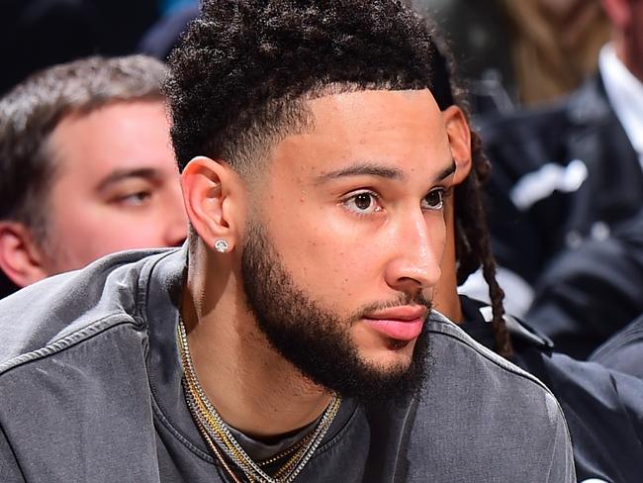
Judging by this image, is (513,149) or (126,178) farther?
(513,149)

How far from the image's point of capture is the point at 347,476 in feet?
11.3

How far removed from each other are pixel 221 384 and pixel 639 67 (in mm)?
3392

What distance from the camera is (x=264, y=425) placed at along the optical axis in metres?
3.40

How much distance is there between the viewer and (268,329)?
324cm

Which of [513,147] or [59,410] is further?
[513,147]

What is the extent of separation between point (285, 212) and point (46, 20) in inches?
142

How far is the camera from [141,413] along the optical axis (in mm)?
3191

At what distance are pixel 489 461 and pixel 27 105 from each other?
1.70 metres

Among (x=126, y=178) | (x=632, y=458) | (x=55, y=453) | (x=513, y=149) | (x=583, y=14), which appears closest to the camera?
(x=55, y=453)

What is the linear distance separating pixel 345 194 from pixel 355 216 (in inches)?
1.2

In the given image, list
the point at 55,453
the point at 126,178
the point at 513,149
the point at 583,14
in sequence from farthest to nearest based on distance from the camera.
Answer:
the point at 583,14, the point at 513,149, the point at 126,178, the point at 55,453

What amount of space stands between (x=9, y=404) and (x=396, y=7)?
716mm

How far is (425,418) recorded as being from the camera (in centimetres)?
342

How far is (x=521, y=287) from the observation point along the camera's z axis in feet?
19.4

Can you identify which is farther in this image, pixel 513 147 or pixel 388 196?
pixel 513 147

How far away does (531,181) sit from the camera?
250 inches

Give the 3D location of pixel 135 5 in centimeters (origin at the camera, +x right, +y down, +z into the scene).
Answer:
(-53, -68, 734)

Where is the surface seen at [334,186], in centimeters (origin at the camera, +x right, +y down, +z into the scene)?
(2, -7, 311)

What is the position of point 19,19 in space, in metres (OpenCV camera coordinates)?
(-0.79, -0.58, 6.69)

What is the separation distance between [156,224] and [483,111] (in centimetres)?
298

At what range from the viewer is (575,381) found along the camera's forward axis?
3909mm

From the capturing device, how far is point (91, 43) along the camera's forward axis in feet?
22.1
